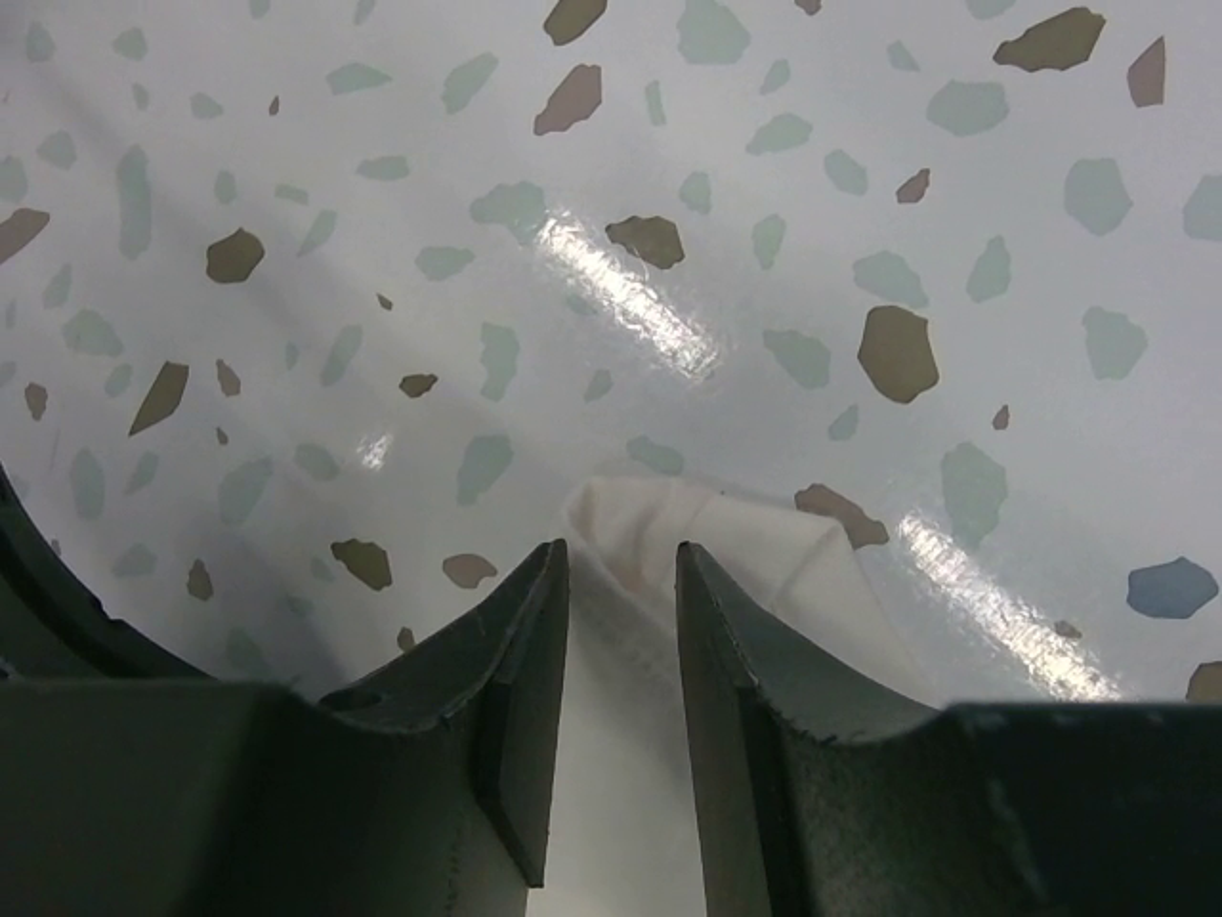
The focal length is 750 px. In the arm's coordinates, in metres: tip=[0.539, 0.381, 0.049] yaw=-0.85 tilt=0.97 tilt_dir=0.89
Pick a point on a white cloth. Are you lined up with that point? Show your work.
White cloth: at (625, 849)
Where the gripper would land if lowered straight down: (644, 555)
Gap right in the picture: about -0.006 m
Gap up in the picture: about -0.069 m
Picture right, in the arm's axes = (cos(yaw), sin(yaw)) = (cos(-0.85), sin(-0.85)) = (0.660, -0.751)
Picture up, in the arm's axes = (-sin(yaw), cos(yaw)) = (0.751, 0.660)
Move = gap right * picture right + gap up * picture up = -0.006 * (0.660, -0.751) + (-0.069) * (0.751, 0.660) = (-0.056, -0.041) m
New position = tip + move = (0.539, 0.381) + (-0.056, -0.041) = (0.483, 0.340) m
Length of the move = sqrt((-0.056)^2 + (-0.041)^2) = 0.069 m
Lined up (within 0.02 m)? 0.069 >= 0.02, so no
